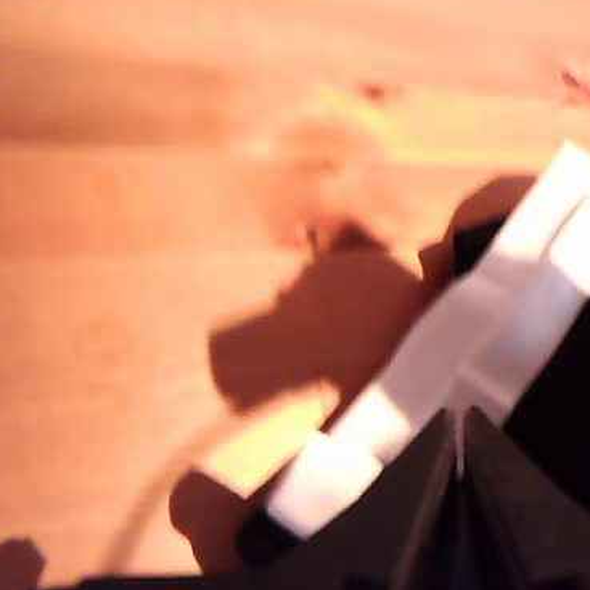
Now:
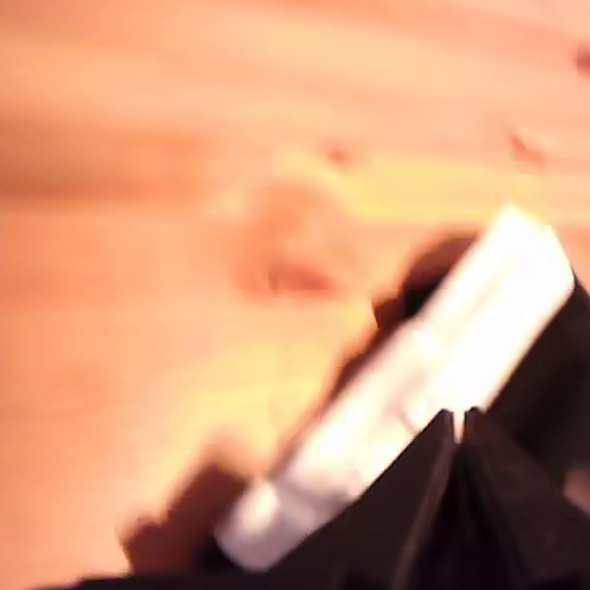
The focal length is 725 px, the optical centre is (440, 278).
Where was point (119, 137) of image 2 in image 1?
[138, 73]
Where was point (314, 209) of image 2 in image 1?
[352, 151]
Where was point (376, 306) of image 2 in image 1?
[424, 254]
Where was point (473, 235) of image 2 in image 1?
[528, 177]
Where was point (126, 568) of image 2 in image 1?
[160, 541]
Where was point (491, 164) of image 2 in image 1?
[542, 101]
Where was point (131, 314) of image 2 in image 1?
[157, 264]
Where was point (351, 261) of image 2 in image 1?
[395, 206]
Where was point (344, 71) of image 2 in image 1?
[380, 1]
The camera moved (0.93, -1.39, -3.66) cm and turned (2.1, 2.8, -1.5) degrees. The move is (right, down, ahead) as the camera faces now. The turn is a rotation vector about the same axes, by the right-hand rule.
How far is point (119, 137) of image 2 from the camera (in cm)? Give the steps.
Match in image 1: (138, 73)
Lens distortion: small
Without the rotation = (138, 73) rotated by (-2.1, -2.8, 1.5) degrees = (104, 89)
Parallax in y = 89 - 137 = -48 px
Pixels from centre = 89 - 278 = -189 px
Depth = (focal length × move down - pixels from centre × move ahead) / parallax = (725 × (-1.39) - (-189) × (-3.66)) / (-48) = (-1007.75 - 691.74) / (-48) = -1699.49 / (-48) = 35.4 cm
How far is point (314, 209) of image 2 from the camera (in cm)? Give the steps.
Match in image 1: (352, 151)
Lens distortion: small
Without the rotation = (352, 151) rotated by (-2.1, -2.8, 1.5) degrees = (319, 175)
Parallax in y = 175 - 209 = -34 px
Pixels from centre = 175 - 278 = -103 px
Depth = (focal length × move down - pixels from centre × move ahead) / parallax = (725 × (-1.39) - (-103) × (-3.66)) / (-34) = (-1007.75 - 376.98) / (-34) = -1384.73 / (-34) = 40.7 cm
